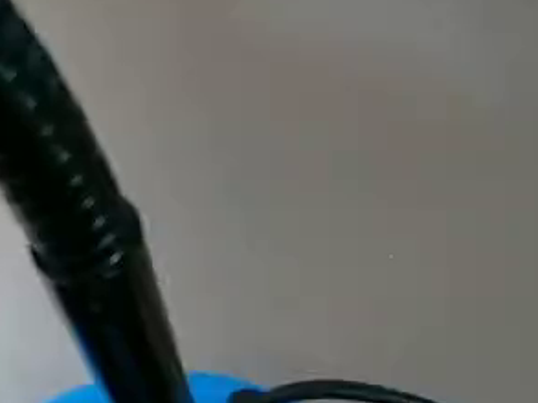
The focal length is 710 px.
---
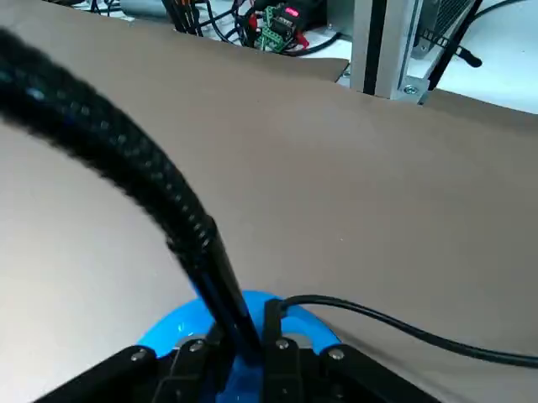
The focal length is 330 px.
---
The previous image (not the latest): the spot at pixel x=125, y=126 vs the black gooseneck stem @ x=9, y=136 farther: The spot at pixel x=125, y=126
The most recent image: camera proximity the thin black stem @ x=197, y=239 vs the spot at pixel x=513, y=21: The thin black stem @ x=197, y=239
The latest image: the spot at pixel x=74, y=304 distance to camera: 0.219 metres
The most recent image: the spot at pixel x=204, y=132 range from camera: 0.301 metres
